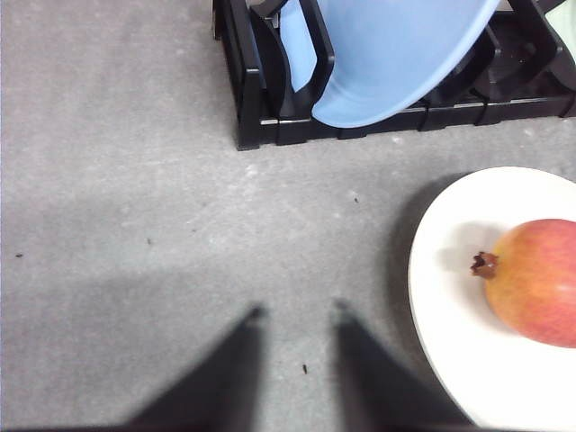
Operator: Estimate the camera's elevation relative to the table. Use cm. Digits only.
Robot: 25.8
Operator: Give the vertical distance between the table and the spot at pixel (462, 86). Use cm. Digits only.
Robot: 4.2
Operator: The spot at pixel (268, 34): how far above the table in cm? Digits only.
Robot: 2.6
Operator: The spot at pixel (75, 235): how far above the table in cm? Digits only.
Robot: 0.0
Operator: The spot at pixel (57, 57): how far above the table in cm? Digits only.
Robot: 0.0
